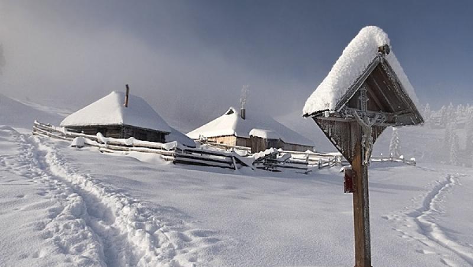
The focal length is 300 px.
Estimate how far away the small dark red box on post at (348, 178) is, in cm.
398.0
